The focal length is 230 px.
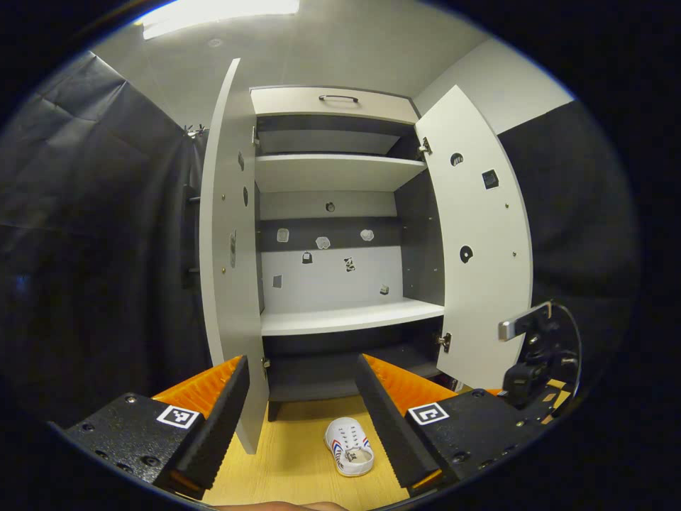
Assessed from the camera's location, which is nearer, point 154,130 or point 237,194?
point 237,194

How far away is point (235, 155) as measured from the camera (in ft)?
0.915

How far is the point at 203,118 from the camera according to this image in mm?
1007

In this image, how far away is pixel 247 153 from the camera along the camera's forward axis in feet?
1.200

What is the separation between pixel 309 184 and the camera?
0.687 metres

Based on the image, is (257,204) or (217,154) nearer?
(217,154)

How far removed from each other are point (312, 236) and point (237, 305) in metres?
0.491

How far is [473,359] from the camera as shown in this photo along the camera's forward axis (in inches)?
14.99

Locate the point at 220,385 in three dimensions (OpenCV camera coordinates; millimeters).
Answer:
(-62, 81, 92)

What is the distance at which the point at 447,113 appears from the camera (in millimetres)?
407

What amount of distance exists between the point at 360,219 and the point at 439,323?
1.507 ft

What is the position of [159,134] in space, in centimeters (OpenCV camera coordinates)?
(-75.0, -62.4, 61.3)

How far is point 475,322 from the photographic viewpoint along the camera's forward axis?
40.4 centimetres

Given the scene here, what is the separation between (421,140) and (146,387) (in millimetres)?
1266

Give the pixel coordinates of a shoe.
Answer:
(350,447)

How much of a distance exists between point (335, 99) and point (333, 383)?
0.876 m

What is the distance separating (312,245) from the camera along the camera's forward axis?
734mm

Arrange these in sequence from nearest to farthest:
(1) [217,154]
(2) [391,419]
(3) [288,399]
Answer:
1. (2) [391,419]
2. (1) [217,154]
3. (3) [288,399]
